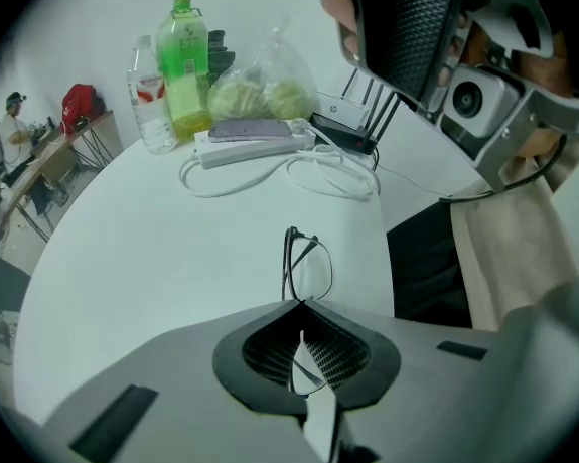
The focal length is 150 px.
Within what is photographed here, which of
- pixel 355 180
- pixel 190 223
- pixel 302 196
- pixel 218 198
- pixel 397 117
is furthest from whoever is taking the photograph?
pixel 397 117

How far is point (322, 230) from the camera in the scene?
8.12 inches

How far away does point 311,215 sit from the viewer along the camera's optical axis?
0.217 metres

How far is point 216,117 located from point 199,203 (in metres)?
0.193

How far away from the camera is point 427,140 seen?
0.359m

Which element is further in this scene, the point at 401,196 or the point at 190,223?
the point at 401,196

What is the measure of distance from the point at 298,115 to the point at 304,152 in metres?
0.111

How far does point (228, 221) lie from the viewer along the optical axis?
190 millimetres

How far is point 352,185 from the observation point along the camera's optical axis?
0.274 meters

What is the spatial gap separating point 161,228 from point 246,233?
0.115 meters

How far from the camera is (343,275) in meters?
0.177

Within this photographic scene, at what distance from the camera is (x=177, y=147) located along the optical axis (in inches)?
10.15

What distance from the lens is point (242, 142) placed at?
234 mm

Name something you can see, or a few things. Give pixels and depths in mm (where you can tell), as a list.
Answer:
- small clear bottle (151, 97)
- white power strip (247, 146): 238 mm
- tall green plastic bottle (184, 65)

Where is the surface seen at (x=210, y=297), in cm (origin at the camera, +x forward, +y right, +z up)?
(14.2, -8.1, -6.8)

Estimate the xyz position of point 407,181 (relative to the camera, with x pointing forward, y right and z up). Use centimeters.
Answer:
(48.4, 46.1, 19.6)

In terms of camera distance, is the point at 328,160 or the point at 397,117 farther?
the point at 397,117

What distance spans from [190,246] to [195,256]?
0.051ft
